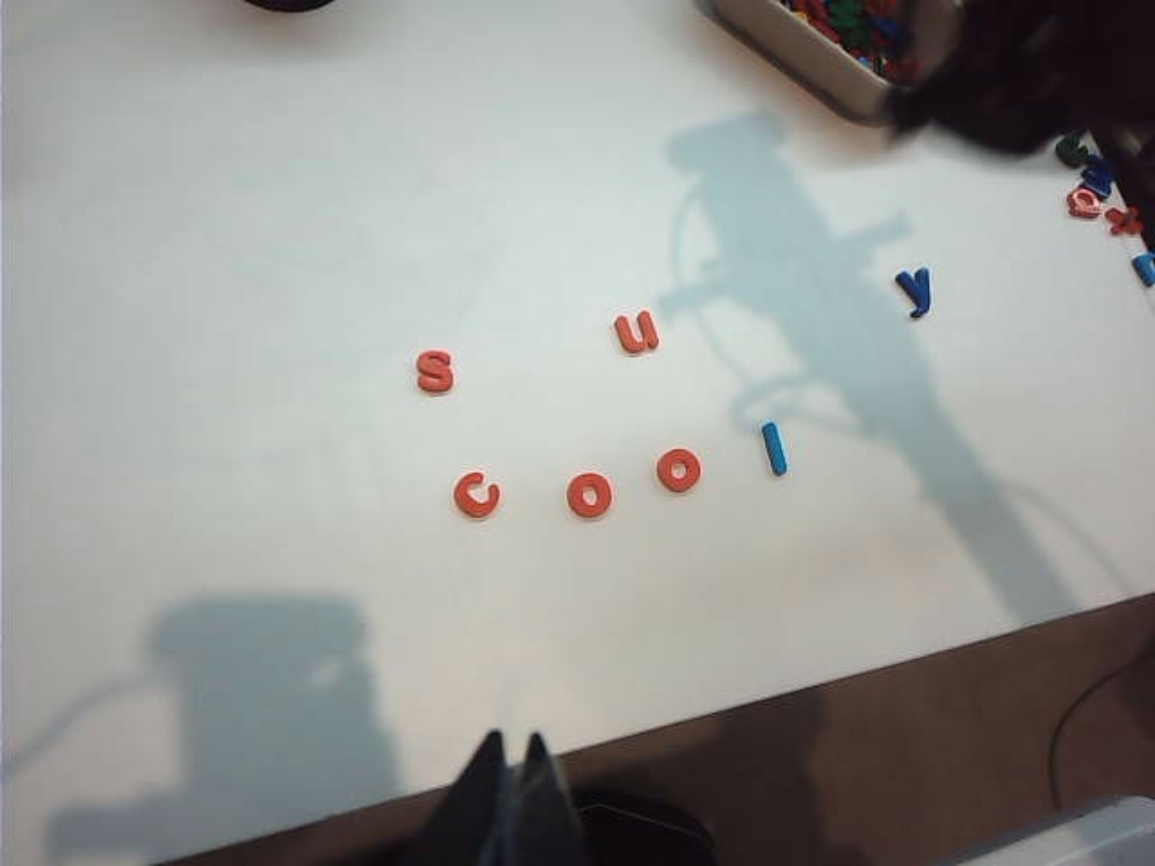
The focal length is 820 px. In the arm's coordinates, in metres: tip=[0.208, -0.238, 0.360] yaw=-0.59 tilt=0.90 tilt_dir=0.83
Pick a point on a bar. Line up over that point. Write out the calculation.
Bar: pixel (776, 446)
Where the gripper would land: (435, 762)
Error right in the picture ≈ 0.183 m
Error up in the picture ≈ 0.179 m
Picture right, in the arm's axes = (cos(yaw), sin(yaw)) = (cos(-0.59), sin(-0.59)) = (0.831, -0.556)
Picture up, in the arm's axes = (-sin(yaw), cos(yaw)) = (0.556, 0.831)
Move = error right · picture right + error up · picture up = 0.183 · (0.831, -0.556) + 0.179 · (0.556, 0.831) = (0.252, 0.047) m
New position = tip + move = (0.208, -0.238) + (0.252, 0.047) = (0.460, -0.191) m
Length of the move = √(0.252² + 0.047²) = 0.256 m
Lined up before the move (within 0.02 m)? 0.256 ≥ 0.02, so no
